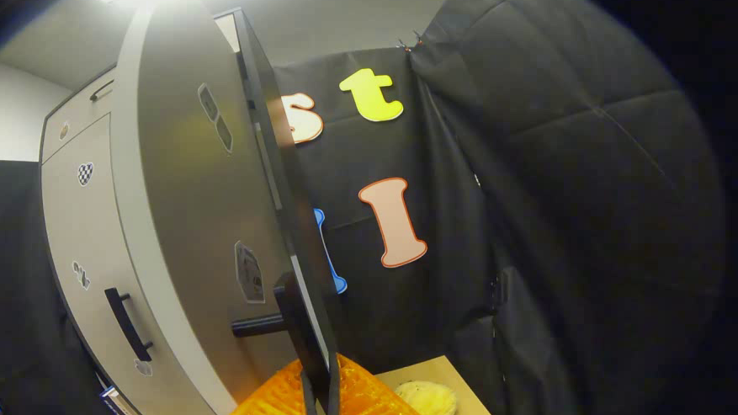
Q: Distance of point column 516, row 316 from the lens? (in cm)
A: About 80.2 centimeters from the camera.
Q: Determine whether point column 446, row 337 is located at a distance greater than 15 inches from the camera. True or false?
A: True.
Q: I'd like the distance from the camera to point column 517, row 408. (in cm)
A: 67.4 centimeters or so.
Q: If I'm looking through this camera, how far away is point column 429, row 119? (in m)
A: Around 0.984 meters.
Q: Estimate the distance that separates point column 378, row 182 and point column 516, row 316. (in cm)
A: 74.2 centimeters
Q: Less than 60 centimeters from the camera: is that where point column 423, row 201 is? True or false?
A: False.
